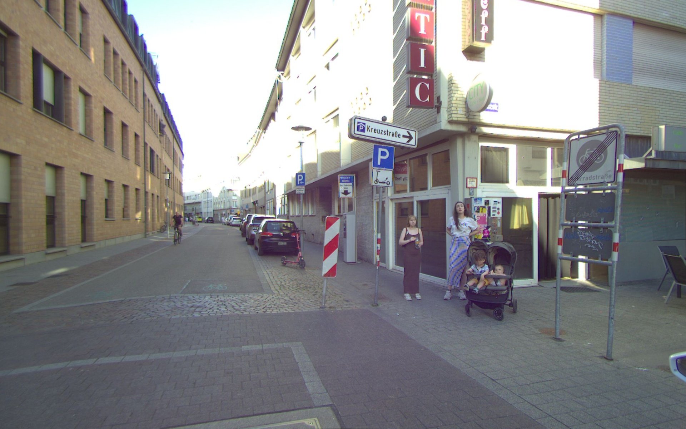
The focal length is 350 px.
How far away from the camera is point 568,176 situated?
453 cm

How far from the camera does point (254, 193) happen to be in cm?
5516

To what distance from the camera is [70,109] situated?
600 inches

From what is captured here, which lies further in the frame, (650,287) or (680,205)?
(680,205)

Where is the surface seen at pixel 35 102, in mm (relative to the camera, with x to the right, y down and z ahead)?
(-11324, -4009, 12827)

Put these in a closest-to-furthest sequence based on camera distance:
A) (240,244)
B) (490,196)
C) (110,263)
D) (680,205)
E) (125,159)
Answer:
(490,196) < (680,205) < (110,263) < (240,244) < (125,159)

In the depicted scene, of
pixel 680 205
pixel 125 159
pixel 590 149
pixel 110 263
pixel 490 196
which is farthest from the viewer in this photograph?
pixel 125 159

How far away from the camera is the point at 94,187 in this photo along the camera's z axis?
17734 millimetres

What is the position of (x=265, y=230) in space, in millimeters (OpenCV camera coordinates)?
(-3131, 515, 13796)

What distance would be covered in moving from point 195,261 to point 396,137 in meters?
7.88

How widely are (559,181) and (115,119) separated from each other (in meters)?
23.6

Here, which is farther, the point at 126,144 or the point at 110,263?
the point at 126,144

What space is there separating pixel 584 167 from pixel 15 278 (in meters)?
12.8

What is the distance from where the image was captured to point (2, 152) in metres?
11.2

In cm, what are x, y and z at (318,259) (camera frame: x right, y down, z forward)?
(-46, 70, 605)

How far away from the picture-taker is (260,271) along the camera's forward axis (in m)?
9.57

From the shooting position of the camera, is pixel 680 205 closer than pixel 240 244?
Yes

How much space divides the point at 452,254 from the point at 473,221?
2.48 feet

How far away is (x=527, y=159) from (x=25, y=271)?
24851mm

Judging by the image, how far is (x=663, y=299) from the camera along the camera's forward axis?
21.0ft

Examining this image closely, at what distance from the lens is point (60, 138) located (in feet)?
46.8

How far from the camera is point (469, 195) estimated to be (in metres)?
6.79

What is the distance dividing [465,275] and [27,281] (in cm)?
1046
